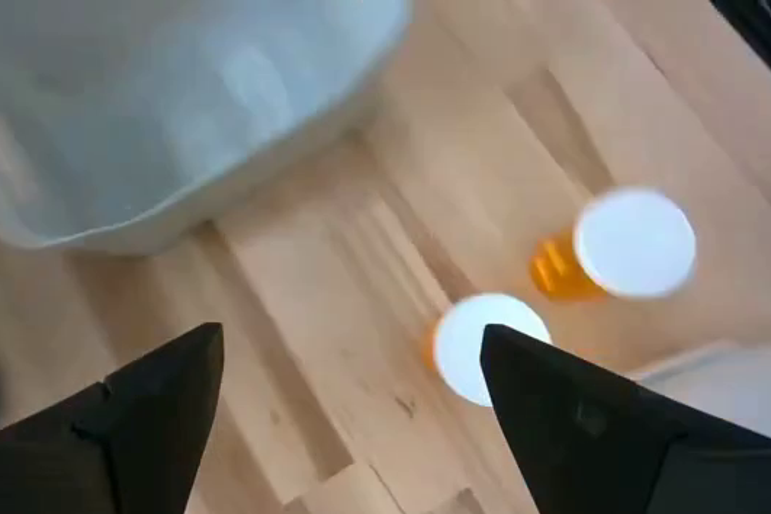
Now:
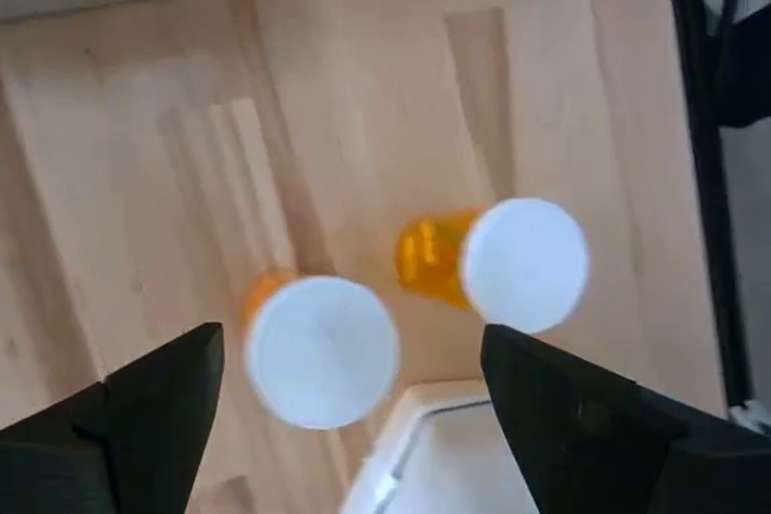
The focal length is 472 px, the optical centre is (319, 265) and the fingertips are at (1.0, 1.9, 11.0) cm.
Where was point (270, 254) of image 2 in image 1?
[432, 304]
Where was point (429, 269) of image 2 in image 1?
[563, 278]
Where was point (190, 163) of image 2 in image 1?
[356, 258]
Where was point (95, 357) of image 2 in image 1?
[330, 415]
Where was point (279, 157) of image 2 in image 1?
[417, 236]
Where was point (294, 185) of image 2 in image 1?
[433, 250]
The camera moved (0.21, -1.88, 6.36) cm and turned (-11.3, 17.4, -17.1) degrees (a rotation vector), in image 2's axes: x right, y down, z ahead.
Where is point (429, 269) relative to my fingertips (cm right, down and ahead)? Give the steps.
In image 1: (563, 278)
Lens distortion: small
With the camera's turn undone = (563, 278) rotated by (11.3, -17.4, 17.1) degrees = (404, 233)
Parallax in y = 233 - 269 = -36 px
Pixels from centre = 233 - 265 = -32 px
Depth = (focal length * move down - pixels from centre * move ahead) / parallax = (472 * (-1.88) - (-32) * 6.36) / (-36) = (-887.36 - (-203.52)) / (-36) = -683.84 / (-36) = 19.0 cm
Right of the camera = (x - centre x) * depth / focal length = (429 - 319) * 19.0 / 472 = 4.4 cm
Down from the camera = (y - centre y) * depth / focal length = (269 - 265) * 19.0 / 472 = 0.2 cm
From the fingertips = (right, down, depth) - fingertips = (4.4, 0.2, 19.0) - (1.0, 1.9, 11.0) = (3.4, -1.7, 8.0) cm
Would the fingertips close on that exact spot? no
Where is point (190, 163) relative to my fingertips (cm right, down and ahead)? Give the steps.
In image 1: (356, 258)
Lens distortion: small
With the camera's turn undone = (356, 258) rotated by (11.3, -17.4, 17.1) degrees = (227, 153)
Parallax in x = 227 - 190 = 37 px
Pixels from centre = 227 - 319 = -92 px
Depth = (focal length * move right - pixels from centre * move ahead) / parallax = (472 * 0.21 - (-92) * 6.36) / 37 = (99.12 - (-585.12)) / 37 = 684.24 / 37 = 18.5 cm
Right of the camera = (x - centre x) * depth / focal length = (190 - 319) * 18.5 / 472 = -5.1 cm
Down from the camera = (y - centre y) * depth / focal length = (163 - 265) * 18.5 / 472 = -4.0 cm
From the fingertips = (right, down, depth) - fingertips = (-5.1, -4.0, 18.5) - (1.0, 1.9, 11.0) = (-6.1, -5.9, 7.5) cm
Would the fingertips close on that exact spot? no
